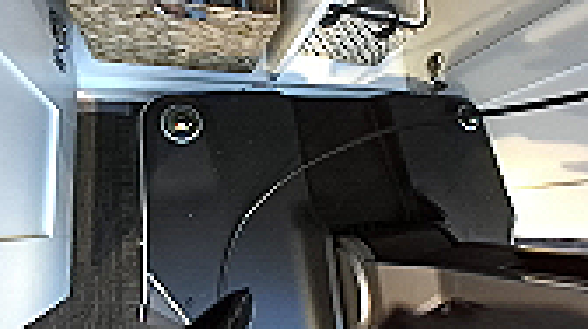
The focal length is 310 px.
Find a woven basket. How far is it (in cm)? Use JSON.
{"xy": [134, 36], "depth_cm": 51.0}
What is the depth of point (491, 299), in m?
0.243
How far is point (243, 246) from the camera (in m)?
0.413
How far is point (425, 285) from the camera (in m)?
0.295
